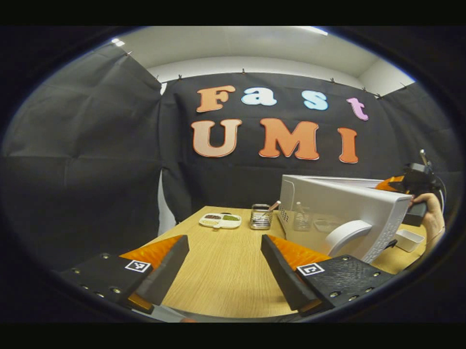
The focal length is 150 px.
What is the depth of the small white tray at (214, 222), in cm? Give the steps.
True size ≈ 17.0 cm
Opposite edges: (199, 221), (241, 221)
Size in pixels = 241 − 199 = 42 px
Distance = focal length × true size / size in pixels = 150 × 17.0 / 42 = 60.7 cm
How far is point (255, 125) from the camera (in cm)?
91.7
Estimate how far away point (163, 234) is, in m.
0.429
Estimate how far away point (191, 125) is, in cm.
101.8
